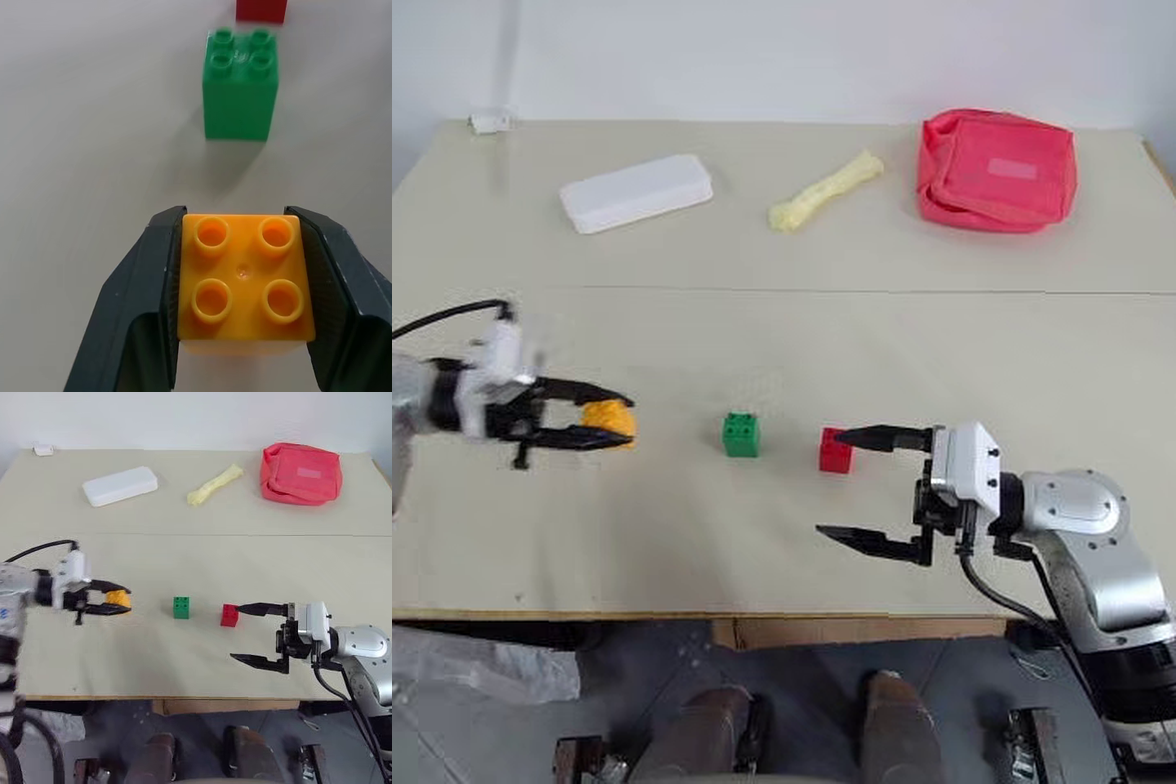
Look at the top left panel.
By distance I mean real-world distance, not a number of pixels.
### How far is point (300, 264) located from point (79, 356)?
about 5.4 centimeters

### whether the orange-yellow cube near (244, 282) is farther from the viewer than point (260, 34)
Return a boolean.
false

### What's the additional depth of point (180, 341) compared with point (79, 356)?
about 2.1 centimeters

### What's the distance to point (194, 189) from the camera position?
about 14.5 centimeters

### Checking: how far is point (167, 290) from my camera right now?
about 6.5 centimeters

